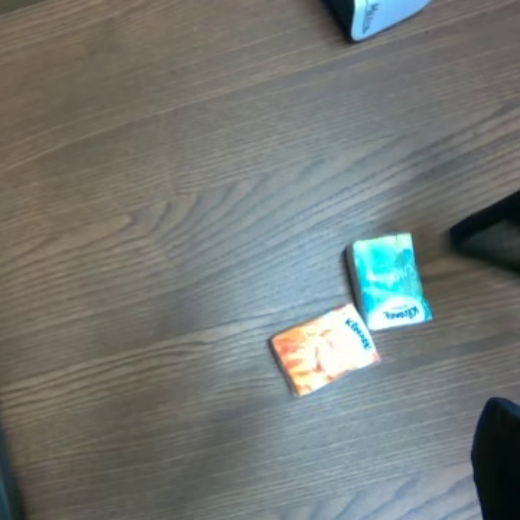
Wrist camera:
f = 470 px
Question: Along the gripper's forward direction, how far do the fingertips have left to the teal packet? Tell me briefly.
Answer: Close to 25.3 centimeters.

Question: Relative to the TCP, is the teal packet off to the right?
Answer: yes

